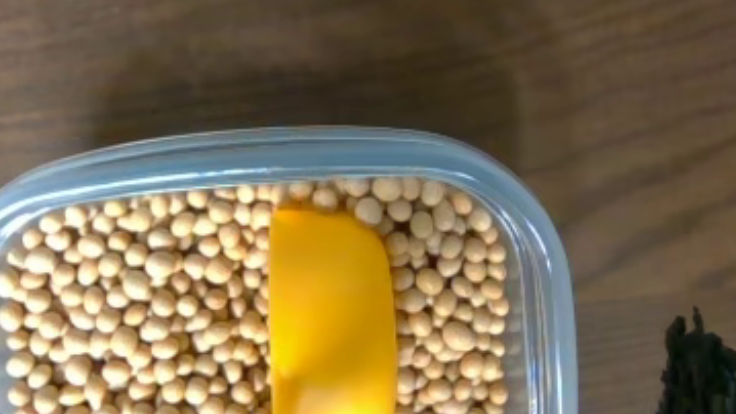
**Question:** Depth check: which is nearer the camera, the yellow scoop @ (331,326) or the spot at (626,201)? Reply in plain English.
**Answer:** The yellow scoop @ (331,326) is nearer the lens.

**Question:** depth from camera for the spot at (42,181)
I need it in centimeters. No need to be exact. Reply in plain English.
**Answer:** 16 centimeters.

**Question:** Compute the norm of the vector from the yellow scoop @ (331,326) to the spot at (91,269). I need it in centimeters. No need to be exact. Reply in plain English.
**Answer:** 7 centimeters or so.

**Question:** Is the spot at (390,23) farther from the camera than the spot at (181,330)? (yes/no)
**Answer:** Yes

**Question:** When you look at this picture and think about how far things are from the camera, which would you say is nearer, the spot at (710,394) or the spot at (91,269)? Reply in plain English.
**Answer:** Closer: the spot at (710,394)

